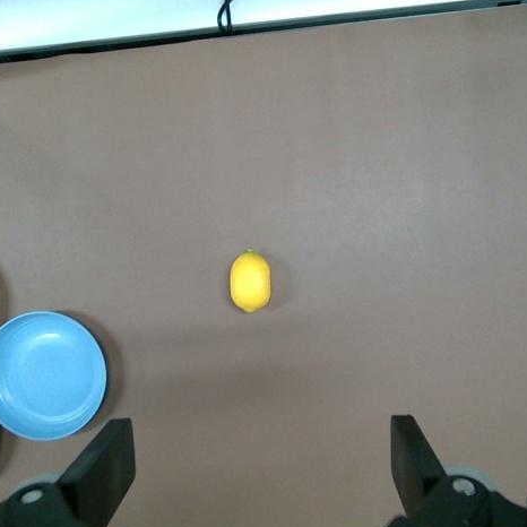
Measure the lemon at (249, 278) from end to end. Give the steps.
True span ≈ 9.1 cm
Endpoints: (248, 249), (251, 311)
Apparent span = √((251 - 248)² + (311 - 249)²) = 62 px
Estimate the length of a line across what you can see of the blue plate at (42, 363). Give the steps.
True span ≈ 20.1 cm
Endpoints: (42, 312), (42, 440)
Apparent span = 440 - 312 = 128 px
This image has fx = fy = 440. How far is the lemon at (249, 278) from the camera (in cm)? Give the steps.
Distance from the camera = focal length × true span / apparent span = 440 × 9.1 / 62 = 64.6 cm
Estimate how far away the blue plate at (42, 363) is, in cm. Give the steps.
Distance from the camera = focal length × true span / apparent span = 440 × 20.1 / 128 = 69.1 cm
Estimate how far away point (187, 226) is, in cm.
68.4
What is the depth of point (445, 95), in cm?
66.6
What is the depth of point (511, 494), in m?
0.668
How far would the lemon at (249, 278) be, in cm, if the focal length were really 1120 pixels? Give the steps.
Distance from the camera = focal length × true span / apparent span = 1120 × 9.1 / 62 = 164.4 cm
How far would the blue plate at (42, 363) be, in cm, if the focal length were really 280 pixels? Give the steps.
Distance from the camera = focal length × true span / apparent span = 280 × 20.1 / 128 = 44.0 cm
